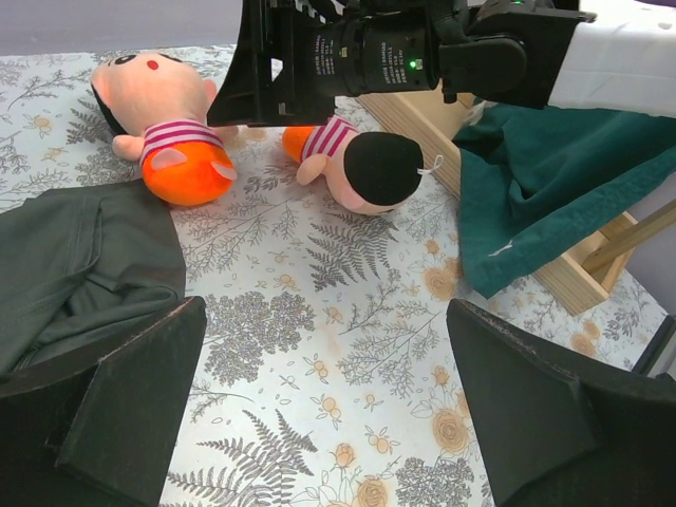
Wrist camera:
[request] Is more or less of the doll near (153, 99) found on the photo's right half than on its left half?
[reply] Less
[request] If a marble started at the dark grey cloth near (92, 263) and rolled straight toward the left edge of the photo, would it cross the photo's centre line?
[reply] No
